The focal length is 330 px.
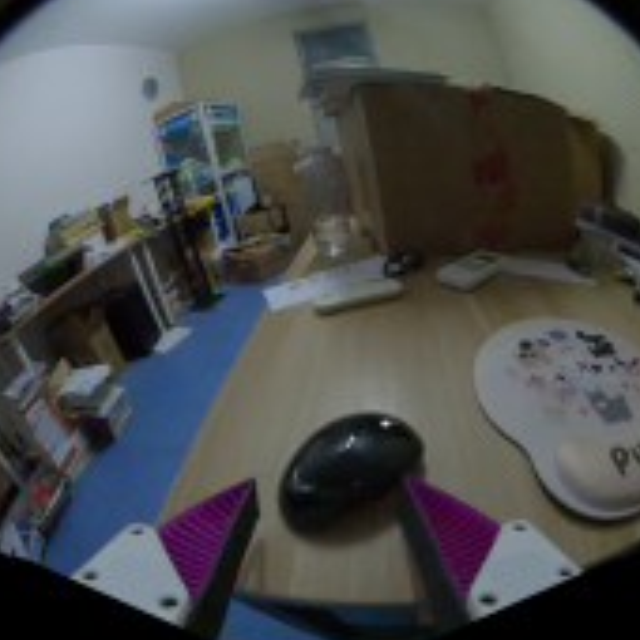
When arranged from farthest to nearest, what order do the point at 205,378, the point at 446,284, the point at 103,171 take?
the point at 103,171 > the point at 205,378 > the point at 446,284

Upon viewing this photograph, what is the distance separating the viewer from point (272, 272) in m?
2.828

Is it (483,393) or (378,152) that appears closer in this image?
(483,393)

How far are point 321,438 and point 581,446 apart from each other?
18.5 cm

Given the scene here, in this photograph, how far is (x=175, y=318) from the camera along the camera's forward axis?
8.187 ft

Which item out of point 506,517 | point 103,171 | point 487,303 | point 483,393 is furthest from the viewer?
point 103,171

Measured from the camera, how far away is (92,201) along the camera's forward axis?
7.001 feet

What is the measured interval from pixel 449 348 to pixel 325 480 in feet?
0.668

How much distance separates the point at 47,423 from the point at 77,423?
0.901ft

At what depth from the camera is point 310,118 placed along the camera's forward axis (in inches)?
132.77

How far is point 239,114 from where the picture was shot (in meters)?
3.398

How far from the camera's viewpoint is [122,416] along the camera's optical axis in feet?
4.638

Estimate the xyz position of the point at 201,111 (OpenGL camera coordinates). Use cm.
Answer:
(-120.5, 220.7, -272.6)

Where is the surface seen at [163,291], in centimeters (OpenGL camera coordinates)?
(-126.8, 25.7, -247.5)

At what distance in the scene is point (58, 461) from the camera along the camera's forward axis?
40.86 inches

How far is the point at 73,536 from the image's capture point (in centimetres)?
80.6

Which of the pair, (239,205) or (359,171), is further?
(239,205)

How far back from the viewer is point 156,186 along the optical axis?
217.0 cm

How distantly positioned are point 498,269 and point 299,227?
10.111 ft

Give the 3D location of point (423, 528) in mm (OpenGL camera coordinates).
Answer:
(38, -74, -97)

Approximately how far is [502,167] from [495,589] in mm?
589

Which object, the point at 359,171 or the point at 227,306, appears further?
the point at 227,306

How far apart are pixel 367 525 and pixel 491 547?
11.5 centimetres
